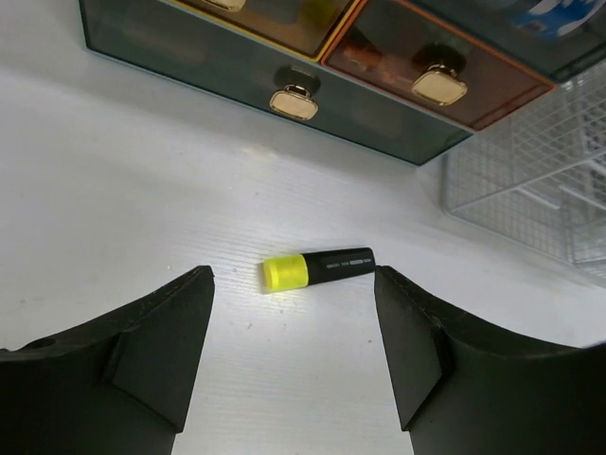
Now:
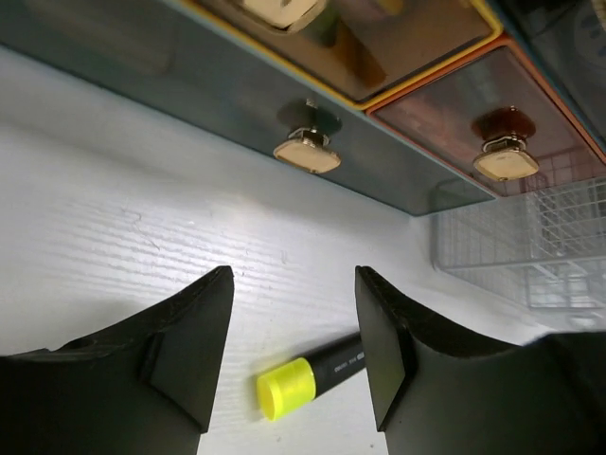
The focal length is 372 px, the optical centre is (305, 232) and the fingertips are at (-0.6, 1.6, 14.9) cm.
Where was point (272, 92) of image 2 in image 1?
[268, 64]
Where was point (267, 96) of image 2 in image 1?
[266, 68]
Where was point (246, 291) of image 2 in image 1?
[259, 209]
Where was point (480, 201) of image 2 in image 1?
[464, 139]
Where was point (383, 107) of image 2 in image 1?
[331, 56]
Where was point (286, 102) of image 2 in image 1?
[276, 70]
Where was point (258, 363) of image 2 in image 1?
[265, 256]
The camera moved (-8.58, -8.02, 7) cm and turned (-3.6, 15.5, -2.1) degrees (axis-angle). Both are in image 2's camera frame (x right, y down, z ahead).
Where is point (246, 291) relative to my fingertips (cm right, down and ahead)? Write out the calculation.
In image 1: (259, 209)
Lens distortion: small
Without the rotation = (259, 209) rotated by (3.6, -15.5, 2.1) degrees = (151, 179)
Disparity in y = 179 − 291 = -112 px
Pixels from centre = 179 − 232 = -53 px
Depth = (focal length × move down − pixels from centre × move ahead) / disparity = (372 × (-8.02) − (-53) × 7) / (-112) = (-2983.44 − (-371)) / (-112) = -2612.44 / (-112) = 23.3 cm
Right of the camera = (x − centre x) × depth / focal length = (246 − 305) × 23.3 / 372 = -3.7 cm
Down from the camera = (y − centre y) × depth / focal length = (291 − 232) × 23.3 / 372 = 3.7 cm
From the fingertips = (right, down, depth) − fingertips = (-3.7, 3.7, 23.3) − (-0.6, 1.6, 14.9) = (-3.1, 2.1, 8.4) cm
Between the fingers? no
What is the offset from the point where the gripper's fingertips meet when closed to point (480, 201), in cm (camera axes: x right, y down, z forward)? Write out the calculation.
In image 1: (464, 139)
Lens distortion: small
Without the rotation = (464, 139) rotated by (3.6, -15.5, 2.1) degrees = (360, 125)
Disparity in x = 360 − 480 = -120 px
Pixels from centre = 360 − 305 = 55 px
Depth = (focal length × move right − pixels from centre × move ahead) / disparity = (372 × (-8.58) − 55 × 7) / (-120) = (-3191.76 − 385) / (-120) = -3576.76 / (-120) = 29.8 cm
Right of the camera = (x − centre x) × depth / focal length = (480 − 305) × 29.8 / 372 = 14.0 cm
Down from the camera = (y − centre y) × depth / focal length = (201 − 232) × 29.8 / 372 = -2.5 cm
From the fingertips = (right, down, depth) − fingertips = (14.0, -2.5, 29.8) − (-0.6, 1.6, 14.9) = (14.6, -4.1, 14.9) cm
Between the fingers? no
